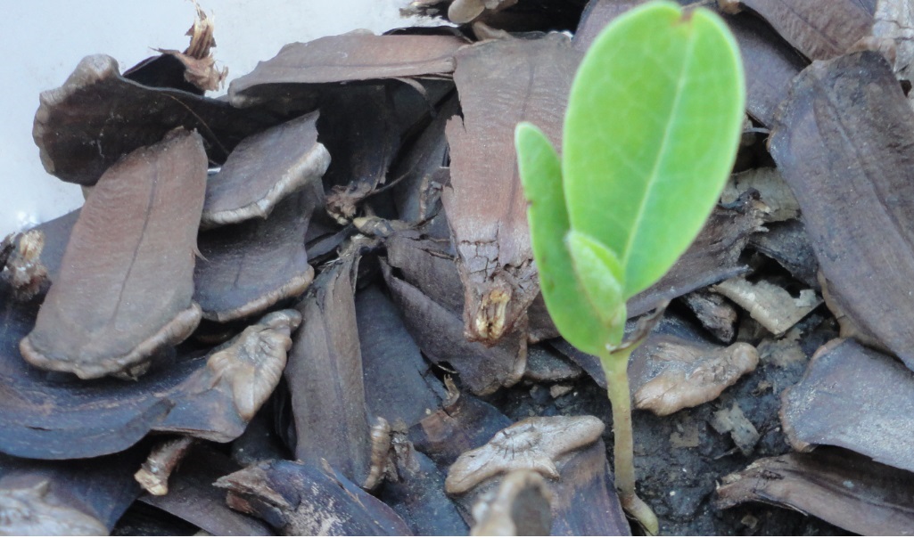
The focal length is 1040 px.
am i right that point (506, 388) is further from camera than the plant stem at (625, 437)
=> Yes.
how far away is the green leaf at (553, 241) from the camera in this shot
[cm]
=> About 8.9 centimetres.
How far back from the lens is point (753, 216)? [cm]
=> About 12.7 centimetres.
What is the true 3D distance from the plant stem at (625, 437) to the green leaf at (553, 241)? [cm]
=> About 2.6 centimetres.
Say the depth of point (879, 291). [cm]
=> About 11.5 centimetres.
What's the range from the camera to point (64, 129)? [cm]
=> About 12.9 centimetres.
